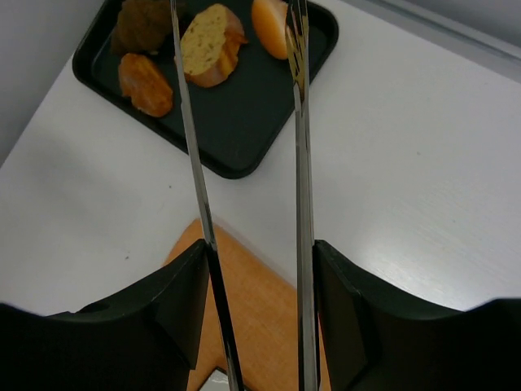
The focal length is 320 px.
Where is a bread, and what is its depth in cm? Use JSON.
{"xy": [212, 40], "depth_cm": 41.8}
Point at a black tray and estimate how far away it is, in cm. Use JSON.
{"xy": [241, 114], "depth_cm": 42.3}
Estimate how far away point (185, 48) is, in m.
0.426
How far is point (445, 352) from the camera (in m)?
0.046
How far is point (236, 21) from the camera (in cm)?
42.5
